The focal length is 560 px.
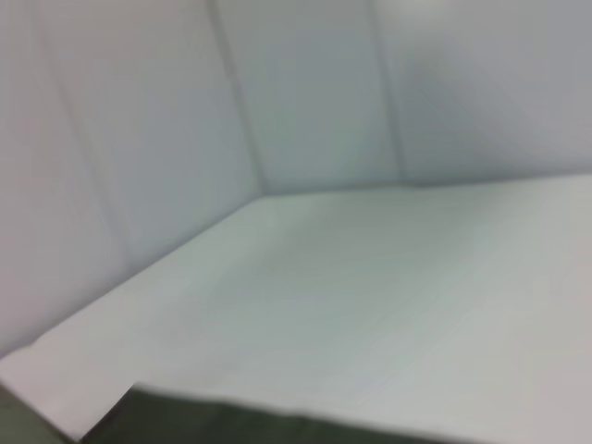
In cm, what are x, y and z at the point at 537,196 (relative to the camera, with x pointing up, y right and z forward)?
(4.0, 34.8, 83.3)

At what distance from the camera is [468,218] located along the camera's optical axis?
83.2cm

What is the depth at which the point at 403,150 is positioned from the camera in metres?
1.058

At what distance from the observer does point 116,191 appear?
3.415ft

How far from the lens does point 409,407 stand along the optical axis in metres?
0.486

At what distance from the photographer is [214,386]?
24.15 inches

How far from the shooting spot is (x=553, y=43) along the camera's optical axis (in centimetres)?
83.2

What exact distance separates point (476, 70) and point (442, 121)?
106 mm

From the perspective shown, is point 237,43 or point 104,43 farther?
point 237,43

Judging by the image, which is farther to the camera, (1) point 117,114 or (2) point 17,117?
(1) point 117,114

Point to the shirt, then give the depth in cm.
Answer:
(277, 421), 52.2 cm

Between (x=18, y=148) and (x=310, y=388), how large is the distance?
64.3 centimetres

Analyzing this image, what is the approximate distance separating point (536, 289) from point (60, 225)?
757 millimetres

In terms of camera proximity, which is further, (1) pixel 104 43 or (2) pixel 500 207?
(1) pixel 104 43

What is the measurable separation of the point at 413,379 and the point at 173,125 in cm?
78.1

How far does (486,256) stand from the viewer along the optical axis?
70.5 cm

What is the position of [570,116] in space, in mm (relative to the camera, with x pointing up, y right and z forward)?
(165, 410, 865)

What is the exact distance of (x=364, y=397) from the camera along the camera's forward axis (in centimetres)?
51.8
